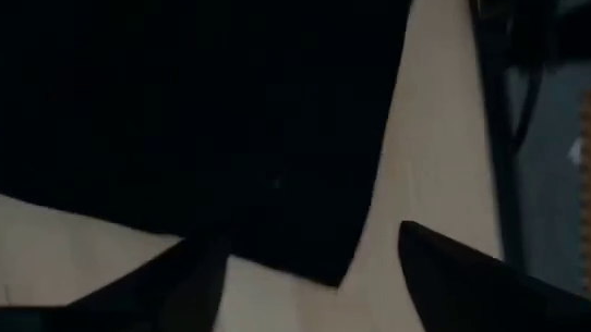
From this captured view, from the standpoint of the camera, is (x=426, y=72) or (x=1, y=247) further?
(x=426, y=72)

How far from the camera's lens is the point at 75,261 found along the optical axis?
192 millimetres

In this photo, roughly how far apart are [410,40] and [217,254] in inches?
7.86

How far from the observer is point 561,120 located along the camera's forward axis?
0.796ft

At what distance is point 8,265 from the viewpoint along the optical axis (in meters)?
0.184

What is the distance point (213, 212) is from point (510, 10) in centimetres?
21.6

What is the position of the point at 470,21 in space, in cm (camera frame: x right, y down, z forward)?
(11.7, -9.7, 24.1)

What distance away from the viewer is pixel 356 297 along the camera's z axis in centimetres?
23.0

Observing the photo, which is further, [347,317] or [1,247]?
[347,317]

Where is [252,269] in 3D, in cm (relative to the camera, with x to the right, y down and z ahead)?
(-2.7, 6.4, 21.4)

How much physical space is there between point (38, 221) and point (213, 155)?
102 millimetres

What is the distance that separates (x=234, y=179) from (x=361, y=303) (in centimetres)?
11.7

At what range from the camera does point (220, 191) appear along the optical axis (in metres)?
0.209

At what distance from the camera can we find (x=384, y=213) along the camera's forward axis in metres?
0.232

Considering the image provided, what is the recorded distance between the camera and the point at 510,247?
0.254 metres

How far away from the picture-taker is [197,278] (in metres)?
0.077

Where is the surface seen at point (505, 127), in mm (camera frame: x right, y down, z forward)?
(145, -26, 247)

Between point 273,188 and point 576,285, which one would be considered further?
point 576,285

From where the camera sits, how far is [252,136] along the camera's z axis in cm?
21.3

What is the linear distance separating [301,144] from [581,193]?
0.679 ft

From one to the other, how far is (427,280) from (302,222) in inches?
5.31
